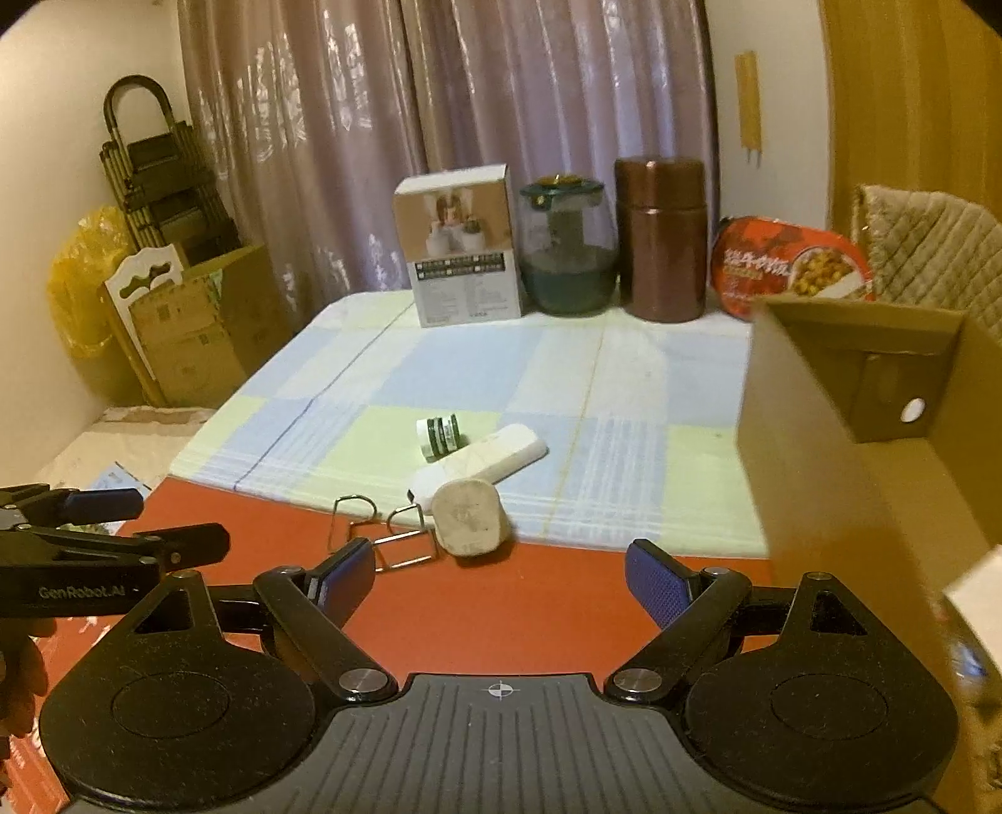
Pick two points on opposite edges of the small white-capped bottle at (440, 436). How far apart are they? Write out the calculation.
Actual size ≈ 3.4 cm
Edges: (419, 443), (459, 430)
Apparent size = √((459 − 419)² + (443 − 430)²) = 42 px
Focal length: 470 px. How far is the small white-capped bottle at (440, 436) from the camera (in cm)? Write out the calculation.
Distance = focal length × actual size ÷ apparent size = 470 × 3.4 ÷ 42 = 38.0 cm
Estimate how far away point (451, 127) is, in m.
1.196
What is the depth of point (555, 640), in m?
0.249
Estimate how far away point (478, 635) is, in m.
0.259
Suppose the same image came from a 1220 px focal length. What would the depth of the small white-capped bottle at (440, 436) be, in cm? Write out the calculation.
Distance = focal length × actual size ÷ apparent size = 1220 × 3.4 ÷ 42 = 98.8 cm
